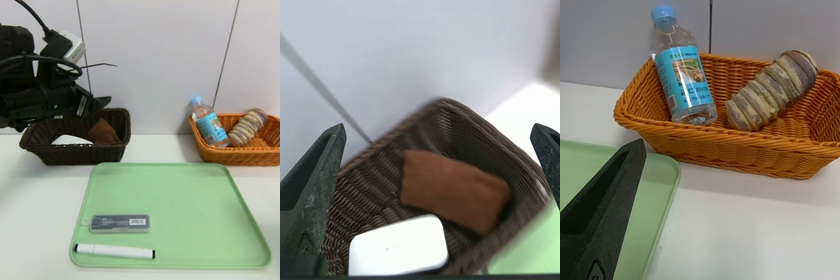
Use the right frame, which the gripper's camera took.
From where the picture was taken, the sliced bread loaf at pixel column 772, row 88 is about 0.402 m away.
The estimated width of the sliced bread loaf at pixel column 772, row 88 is 0.064 m.
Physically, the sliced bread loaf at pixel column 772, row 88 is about 0.149 m in length.
